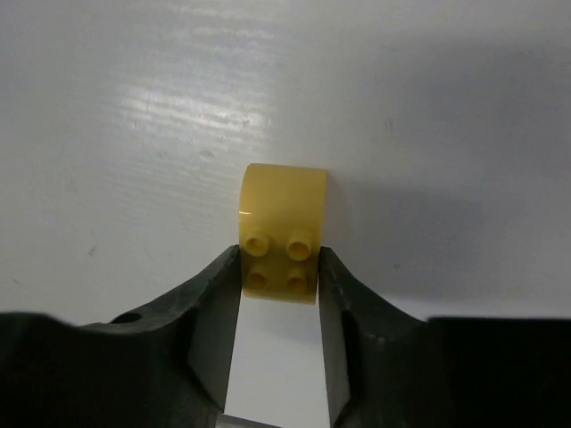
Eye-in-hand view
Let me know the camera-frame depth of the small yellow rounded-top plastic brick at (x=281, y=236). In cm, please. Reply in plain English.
Its depth is about 12.7 cm.
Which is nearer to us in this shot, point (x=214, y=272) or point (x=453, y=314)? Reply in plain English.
Point (x=214, y=272) is in front.
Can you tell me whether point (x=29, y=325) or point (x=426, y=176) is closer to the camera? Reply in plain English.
That would be point (x=29, y=325).
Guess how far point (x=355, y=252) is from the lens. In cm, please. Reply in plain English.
Estimated at 15.2 cm.
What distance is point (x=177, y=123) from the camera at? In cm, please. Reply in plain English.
13.6 cm.
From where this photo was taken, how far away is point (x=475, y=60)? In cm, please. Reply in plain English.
Approximately 11.3 cm.
